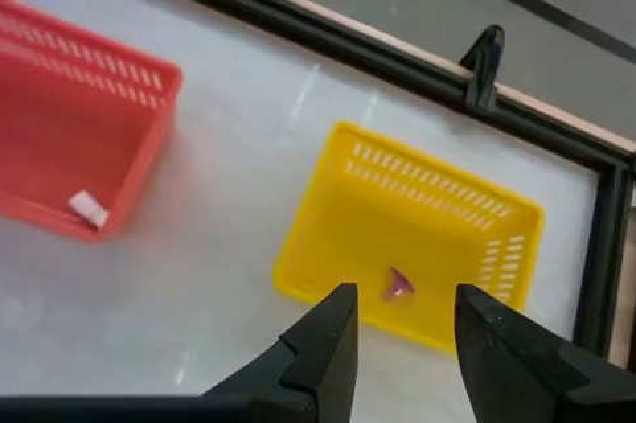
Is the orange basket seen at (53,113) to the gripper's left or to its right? left
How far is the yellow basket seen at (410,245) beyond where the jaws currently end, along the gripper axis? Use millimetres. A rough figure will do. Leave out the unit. 204
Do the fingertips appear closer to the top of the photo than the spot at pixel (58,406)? yes
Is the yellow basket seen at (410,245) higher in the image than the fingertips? yes
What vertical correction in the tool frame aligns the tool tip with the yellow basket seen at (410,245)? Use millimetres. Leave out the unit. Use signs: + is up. -64
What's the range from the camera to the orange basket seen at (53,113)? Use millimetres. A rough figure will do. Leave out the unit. 285
